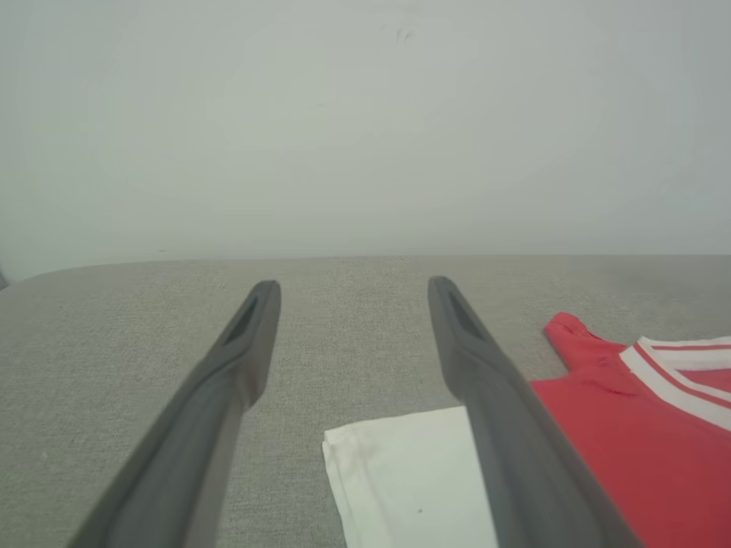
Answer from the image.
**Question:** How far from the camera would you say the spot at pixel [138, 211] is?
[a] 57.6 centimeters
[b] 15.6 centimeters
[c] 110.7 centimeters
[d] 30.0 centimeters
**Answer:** a

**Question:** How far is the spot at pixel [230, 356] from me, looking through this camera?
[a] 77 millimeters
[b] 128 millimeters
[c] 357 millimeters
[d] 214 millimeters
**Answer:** a

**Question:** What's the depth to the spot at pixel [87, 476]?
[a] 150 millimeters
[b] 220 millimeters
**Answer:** b

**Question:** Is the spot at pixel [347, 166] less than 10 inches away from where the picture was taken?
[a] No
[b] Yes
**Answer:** a

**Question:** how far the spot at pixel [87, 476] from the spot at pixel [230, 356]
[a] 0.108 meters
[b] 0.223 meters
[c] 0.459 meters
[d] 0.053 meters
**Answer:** b

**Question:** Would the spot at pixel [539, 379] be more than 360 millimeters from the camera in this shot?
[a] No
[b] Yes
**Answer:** a

